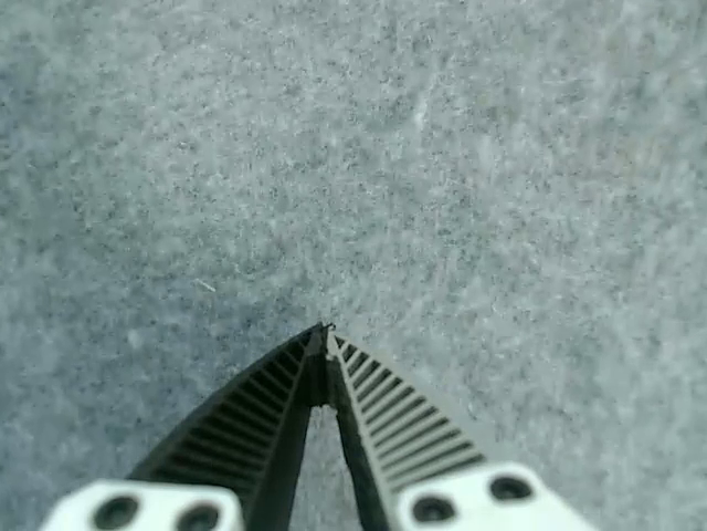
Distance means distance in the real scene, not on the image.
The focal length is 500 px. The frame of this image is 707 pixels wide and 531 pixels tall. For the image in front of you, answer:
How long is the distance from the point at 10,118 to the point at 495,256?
15.3cm

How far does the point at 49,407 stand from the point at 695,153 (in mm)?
198

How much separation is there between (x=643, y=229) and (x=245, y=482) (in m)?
0.123

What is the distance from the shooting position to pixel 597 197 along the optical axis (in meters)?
0.142

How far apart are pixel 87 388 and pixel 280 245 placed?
6.8cm

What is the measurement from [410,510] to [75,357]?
0.114 meters

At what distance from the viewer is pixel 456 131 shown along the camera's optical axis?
146mm

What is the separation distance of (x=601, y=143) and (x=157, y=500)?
14.0cm

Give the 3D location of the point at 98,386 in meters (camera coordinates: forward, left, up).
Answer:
(0.142, 0.073, -0.034)

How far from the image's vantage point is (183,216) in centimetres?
14.7

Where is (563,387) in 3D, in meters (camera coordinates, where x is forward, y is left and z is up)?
(0.136, -0.057, -0.033)

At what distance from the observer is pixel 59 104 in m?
0.154

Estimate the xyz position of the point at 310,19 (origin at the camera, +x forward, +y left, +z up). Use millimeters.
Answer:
(153, 13, 75)

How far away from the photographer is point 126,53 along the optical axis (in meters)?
0.155

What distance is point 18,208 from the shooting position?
0.151 metres

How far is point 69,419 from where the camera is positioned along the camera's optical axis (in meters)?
0.142

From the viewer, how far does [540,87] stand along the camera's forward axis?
0.146 m

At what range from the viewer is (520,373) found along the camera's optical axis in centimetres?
13.7
